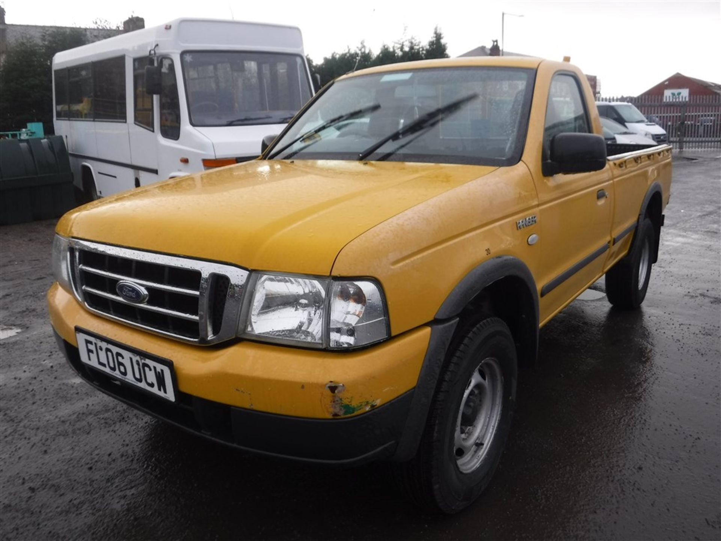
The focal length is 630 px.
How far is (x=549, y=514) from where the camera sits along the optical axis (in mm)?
2564

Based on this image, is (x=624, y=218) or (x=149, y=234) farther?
(x=624, y=218)

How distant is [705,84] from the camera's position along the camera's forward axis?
46344mm

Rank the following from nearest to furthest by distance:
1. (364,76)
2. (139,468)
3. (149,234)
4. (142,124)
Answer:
(149,234) < (139,468) < (364,76) < (142,124)

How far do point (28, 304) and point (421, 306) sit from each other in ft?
15.6

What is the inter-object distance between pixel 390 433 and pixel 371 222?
0.70 m

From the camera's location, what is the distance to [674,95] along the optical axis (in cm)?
3478

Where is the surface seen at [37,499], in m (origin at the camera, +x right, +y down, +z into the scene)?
(-1.41, 1.00, 2.74)

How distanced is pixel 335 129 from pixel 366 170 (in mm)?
707

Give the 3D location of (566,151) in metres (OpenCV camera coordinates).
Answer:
(0.97, -0.56, 2.96)

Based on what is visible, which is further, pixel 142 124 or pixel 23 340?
pixel 142 124

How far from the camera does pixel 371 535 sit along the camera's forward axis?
2438mm

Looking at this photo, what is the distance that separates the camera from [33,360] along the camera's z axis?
170 inches

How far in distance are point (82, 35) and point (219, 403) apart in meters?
22.7

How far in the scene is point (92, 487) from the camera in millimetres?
2822

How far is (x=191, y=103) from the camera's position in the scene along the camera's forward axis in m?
7.80

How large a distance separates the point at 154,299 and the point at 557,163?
197cm

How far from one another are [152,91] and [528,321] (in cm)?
654

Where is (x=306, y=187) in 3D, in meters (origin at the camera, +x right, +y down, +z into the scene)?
(-0.23, -0.35, 2.66)

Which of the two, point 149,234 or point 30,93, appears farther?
point 30,93

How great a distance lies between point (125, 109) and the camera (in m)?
9.05

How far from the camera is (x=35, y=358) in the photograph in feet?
14.2

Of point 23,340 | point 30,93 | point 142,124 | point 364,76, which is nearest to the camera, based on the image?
point 364,76
